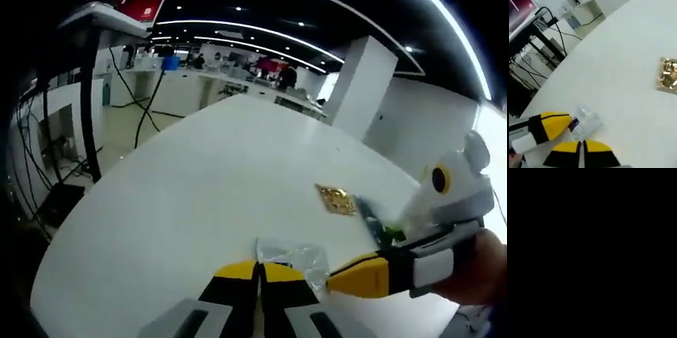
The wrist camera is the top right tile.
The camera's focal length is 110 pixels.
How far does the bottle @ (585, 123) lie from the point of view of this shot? Around 138 mm.
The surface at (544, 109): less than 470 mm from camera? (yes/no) Yes.
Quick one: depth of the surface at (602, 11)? Around 2383 mm.
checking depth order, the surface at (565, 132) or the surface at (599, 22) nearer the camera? The surface at (565, 132).
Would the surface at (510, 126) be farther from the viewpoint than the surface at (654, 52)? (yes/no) No.
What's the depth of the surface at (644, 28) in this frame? Around 220 mm.
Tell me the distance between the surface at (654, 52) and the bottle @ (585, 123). Around 166 mm.
